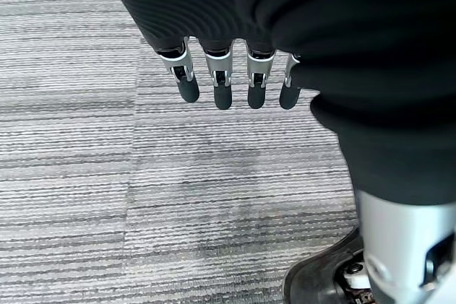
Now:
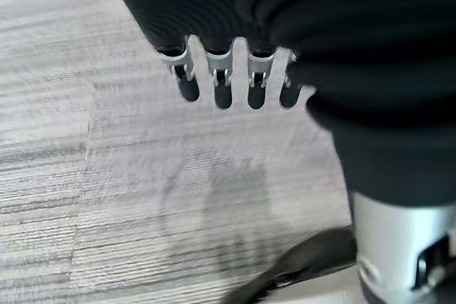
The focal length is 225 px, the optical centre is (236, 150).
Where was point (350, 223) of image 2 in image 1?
hidden
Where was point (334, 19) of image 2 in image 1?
on the gripper
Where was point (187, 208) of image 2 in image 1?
[246, 174]
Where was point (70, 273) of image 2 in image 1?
[125, 233]
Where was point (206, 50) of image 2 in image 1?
on the gripper
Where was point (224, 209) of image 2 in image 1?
[285, 178]
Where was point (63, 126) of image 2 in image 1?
[108, 77]
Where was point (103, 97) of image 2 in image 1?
[150, 50]
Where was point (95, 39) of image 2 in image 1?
out of view
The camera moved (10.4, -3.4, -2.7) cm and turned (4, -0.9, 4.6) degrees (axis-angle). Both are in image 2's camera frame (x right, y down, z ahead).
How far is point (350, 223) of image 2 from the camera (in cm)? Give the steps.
Match in image 1: hidden, so can't triangulate
Estimated depth ≈ 35.4 cm
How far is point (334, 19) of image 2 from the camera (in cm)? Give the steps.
Match in image 1: it moves with the camera, so can't triangulate
Estimated depth ≈ 5.5 cm
